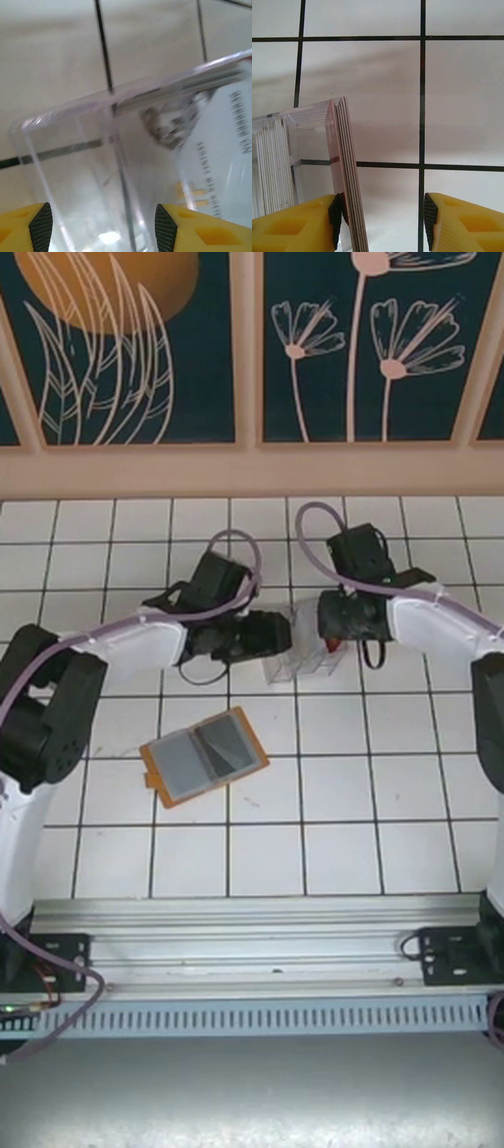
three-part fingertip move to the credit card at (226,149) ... right 5.3 cm, up 2.5 cm and forward 1.2 cm
